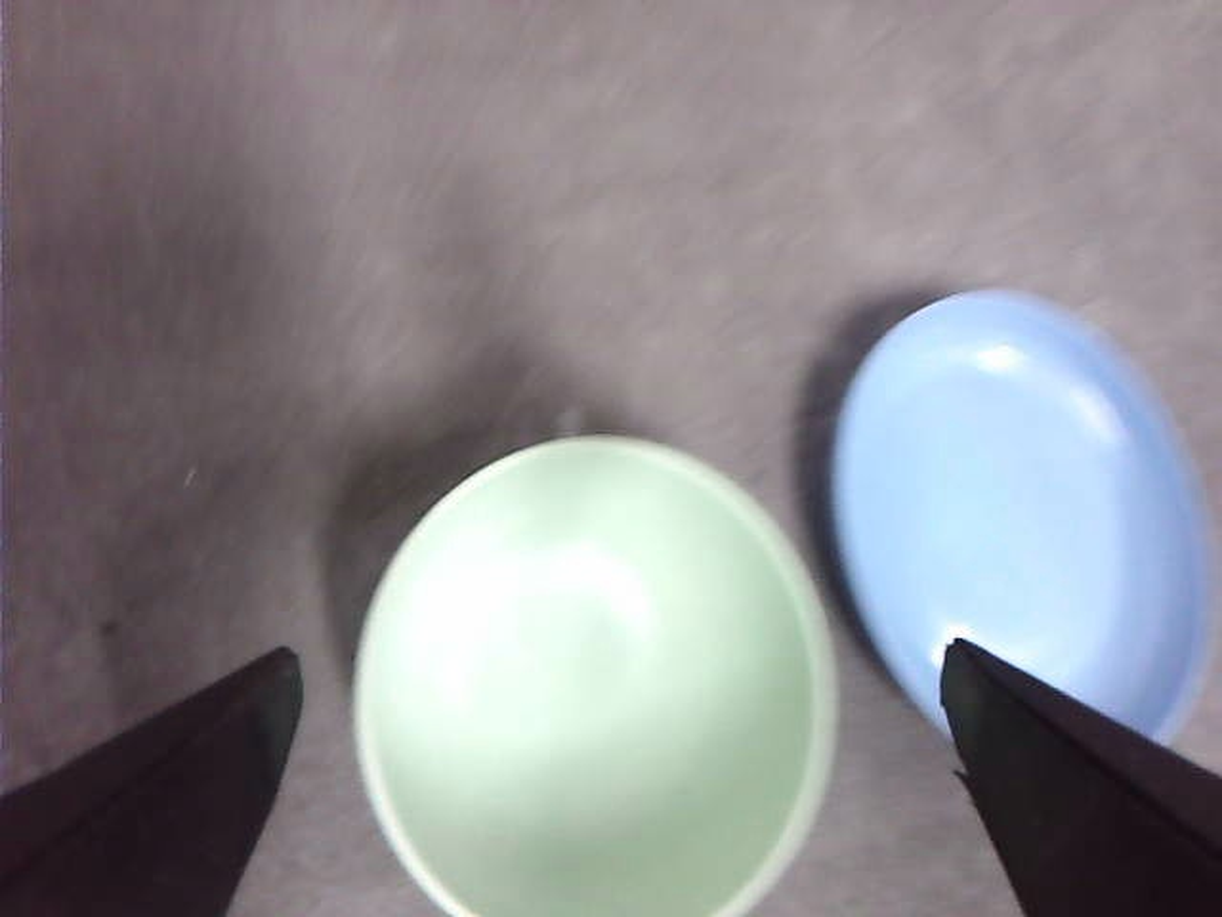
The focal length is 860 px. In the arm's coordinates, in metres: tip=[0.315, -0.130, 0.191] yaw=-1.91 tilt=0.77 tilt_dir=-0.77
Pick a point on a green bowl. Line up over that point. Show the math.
Green bowl: pixel (596, 673)
Going straight down, the gripper lands at: (437, 716)
Error right in the picture ≈ 0.055 m
Error up in the picture ≈ 0.014 m
Picture right, in the arm's axes = (cos(yaw), sin(yaw)) = (cos(-1.91), sin(-1.91)) = (-0.333, -0.943)
Picture up, in the arm's axes = (-sin(yaw), cos(yaw)) = (0.943, -0.333)
Move = error right × picture right + error up × picture up = 0.055 × (-0.333, -0.943) + 0.014 × (0.943, -0.333) = (-0.005, -0.057) m
New position = tip + move = (0.315, -0.130) + (-0.005, -0.057) = (0.310, -0.187) m
Distance to move = √((-0.005)² + (-0.057)²) = 0.057 m
Lined up already (within 0.02 m)? 0.057 ≥ 0.02, so no
